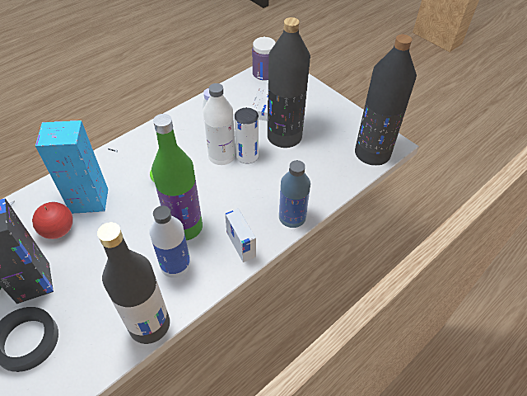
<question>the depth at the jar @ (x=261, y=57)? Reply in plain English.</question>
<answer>That's 124.9 cm.</answer>
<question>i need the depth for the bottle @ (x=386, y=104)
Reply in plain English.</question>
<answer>It's roughly 97.5 cm from the lens.</answer>
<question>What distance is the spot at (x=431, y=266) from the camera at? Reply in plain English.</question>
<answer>It's 49.9 cm away.</answer>
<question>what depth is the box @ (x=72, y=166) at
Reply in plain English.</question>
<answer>90.9 cm or so.</answer>
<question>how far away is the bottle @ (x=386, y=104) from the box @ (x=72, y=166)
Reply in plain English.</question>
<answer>approx 63.9 cm</answer>
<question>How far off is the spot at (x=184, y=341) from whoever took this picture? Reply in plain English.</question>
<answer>Its depth is about 148.7 cm.</answer>
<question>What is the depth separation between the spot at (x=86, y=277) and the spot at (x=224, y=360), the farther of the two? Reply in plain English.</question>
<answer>52.2 cm more distance.</answer>
